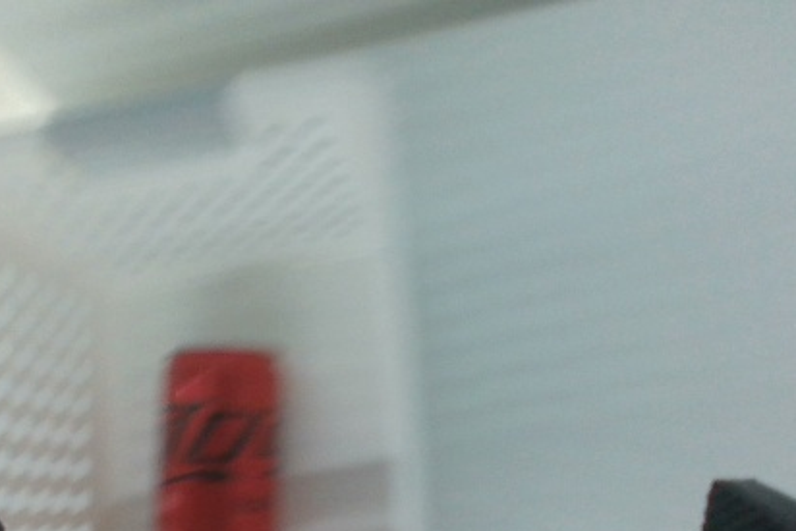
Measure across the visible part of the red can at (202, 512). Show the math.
Actual size ≈ 5.4 cm
Endpoints: (158, 511), (277, 516)
Apparent size = sqrt((277 - 158)^2 + (516 - 511)^2) = 119 px
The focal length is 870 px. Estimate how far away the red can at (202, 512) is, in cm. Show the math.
Distance = focal length * actual size / apparent size = 870 * 5.4 / 119 = 39.5 cm
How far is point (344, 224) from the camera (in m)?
0.426
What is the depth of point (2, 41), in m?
0.447
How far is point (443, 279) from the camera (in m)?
0.441
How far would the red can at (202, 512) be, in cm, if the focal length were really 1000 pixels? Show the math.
Distance = focal length * actual size / apparent size = 1000 * 5.4 / 119 = 45.4 cm
